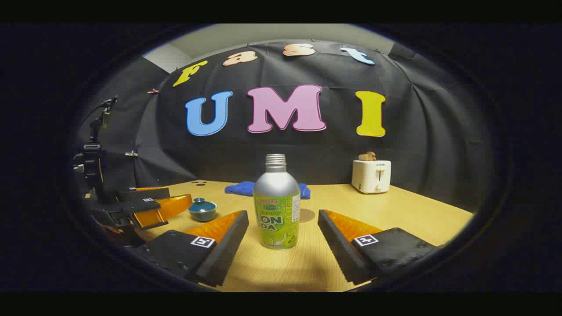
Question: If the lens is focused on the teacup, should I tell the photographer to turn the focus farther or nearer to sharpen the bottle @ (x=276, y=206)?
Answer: nearer

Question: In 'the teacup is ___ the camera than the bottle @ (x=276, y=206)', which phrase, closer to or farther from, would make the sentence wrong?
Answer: closer to

